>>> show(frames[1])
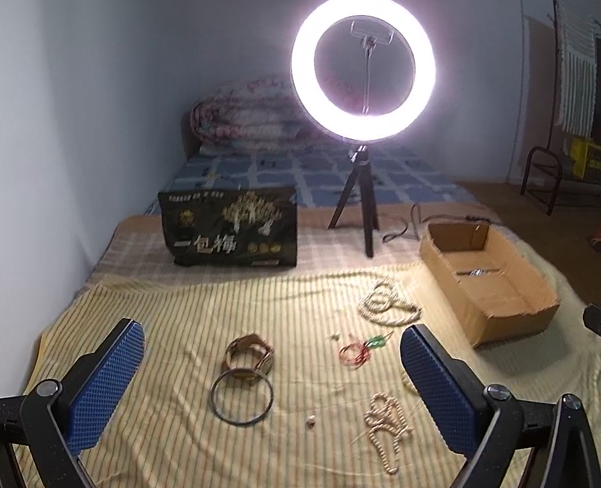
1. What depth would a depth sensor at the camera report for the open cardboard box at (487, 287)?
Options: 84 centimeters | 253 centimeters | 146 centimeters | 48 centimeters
48 centimeters
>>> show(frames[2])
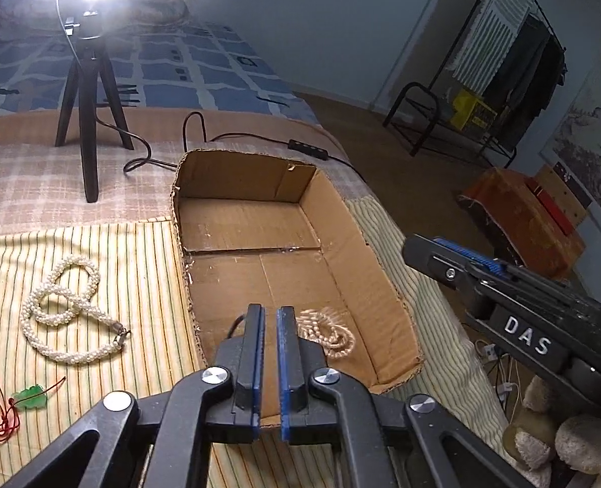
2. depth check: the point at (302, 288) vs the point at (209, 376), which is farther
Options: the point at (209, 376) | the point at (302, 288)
the point at (302, 288)
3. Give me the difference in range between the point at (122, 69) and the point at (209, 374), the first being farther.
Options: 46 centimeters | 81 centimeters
46 centimeters
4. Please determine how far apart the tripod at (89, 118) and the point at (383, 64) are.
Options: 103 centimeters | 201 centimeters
201 centimeters
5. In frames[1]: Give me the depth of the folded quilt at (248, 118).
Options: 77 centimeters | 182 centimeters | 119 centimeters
119 centimeters
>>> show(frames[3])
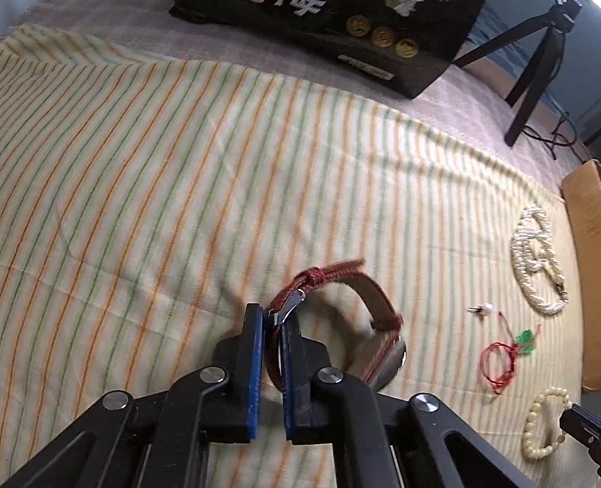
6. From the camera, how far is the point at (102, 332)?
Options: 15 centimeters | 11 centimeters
11 centimeters
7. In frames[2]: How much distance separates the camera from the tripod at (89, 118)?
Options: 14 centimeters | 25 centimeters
25 centimeters
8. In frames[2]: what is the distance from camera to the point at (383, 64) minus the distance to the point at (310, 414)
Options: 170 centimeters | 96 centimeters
170 centimeters
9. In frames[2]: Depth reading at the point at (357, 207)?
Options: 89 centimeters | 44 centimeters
44 centimeters
